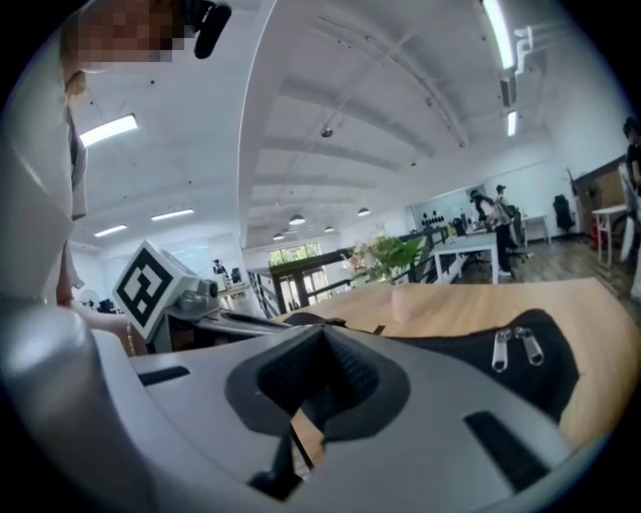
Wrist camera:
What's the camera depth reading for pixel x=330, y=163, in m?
4.06 m

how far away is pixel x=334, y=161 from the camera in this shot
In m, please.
3.97 m

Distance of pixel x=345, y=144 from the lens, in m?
3.35 m

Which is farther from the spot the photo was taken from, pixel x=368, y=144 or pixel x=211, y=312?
pixel x=368, y=144

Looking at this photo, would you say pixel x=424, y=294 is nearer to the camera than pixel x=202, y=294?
nope

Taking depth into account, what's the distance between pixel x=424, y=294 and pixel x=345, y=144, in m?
4.06 m

